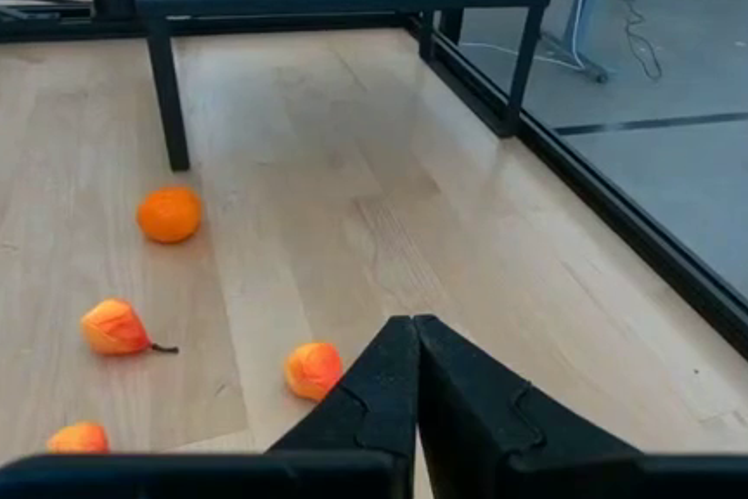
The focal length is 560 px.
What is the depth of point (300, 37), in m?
0.716
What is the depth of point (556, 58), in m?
3.080
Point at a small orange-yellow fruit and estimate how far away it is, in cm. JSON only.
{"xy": [170, 210], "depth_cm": 37.7}
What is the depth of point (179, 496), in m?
0.035
